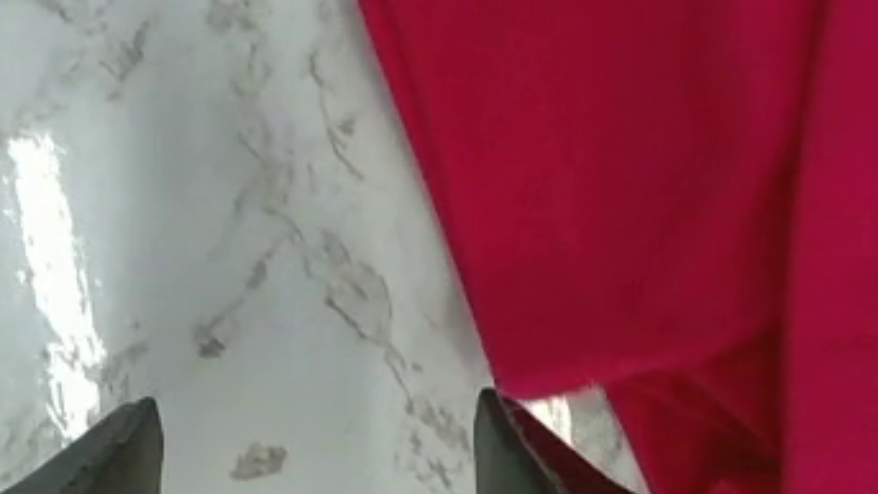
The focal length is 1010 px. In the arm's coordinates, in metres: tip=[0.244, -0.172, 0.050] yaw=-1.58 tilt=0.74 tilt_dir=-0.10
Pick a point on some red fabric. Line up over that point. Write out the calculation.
Red fabric: at (761, 85)
Spot straight below the gripper: (297, 371)
Gap right in the image ≈ 0.075 m
Gap up in the image ≈ 0.051 m
Image right, in the arm's axes = (cos(yaw), sin(yaw)) = (cos(-1.58), sin(-1.58)) = (-0.009, -1.000)
Image up, in the arm's axes = (-sin(yaw), cos(yaw)) = (1.000, -0.009)
Move = gap right · image right + gap up · image up = 0.075 · (-0.009, -1.000) + 0.051 · (1.000, -0.009) = (0.050, -0.075) m
New position = tip + move = (0.244, -0.172) + (0.050, -0.075) = (0.294, -0.247) m
Distance to move = √(0.050² + (-0.075)²) = 0.090 m
Lined up already (within 0.02 m)? 0.090 ≥ 0.02, so no
